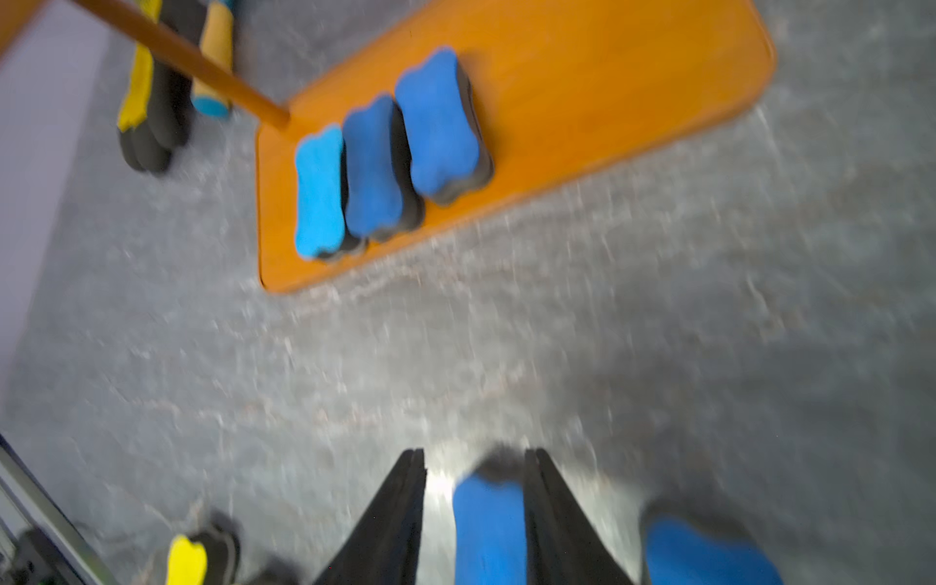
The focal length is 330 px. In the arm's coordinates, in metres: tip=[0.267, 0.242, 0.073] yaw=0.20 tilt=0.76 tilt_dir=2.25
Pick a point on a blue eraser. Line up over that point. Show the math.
Blue eraser: at (453, 165)
Spot straight below the gripper: (525, 429)
Offset right in the picture ≈ -0.023 m
Offset up in the picture ≈ 0.112 m
Picture right, in the arm's axes = (cos(yaw), sin(yaw)) = (cos(0.20), sin(0.20)) = (0.980, 0.199)
Picture up, in the arm's axes = (-sin(yaw), cos(yaw)) = (-0.199, 0.980)
Move = offset right * picture right + offset up * picture up = -0.023 * (0.980, 0.199) + 0.112 * (-0.199, 0.980) = (-0.045, 0.105) m
Target = tip + move = (0.267, 0.242) + (-0.045, 0.105) = (0.222, 0.347) m
Distance to move = sqrt((-0.045)^2 + 0.105^2) = 0.114 m
Lined up to begin with (within 0.02 m)? 0.114 >= 0.02, so no
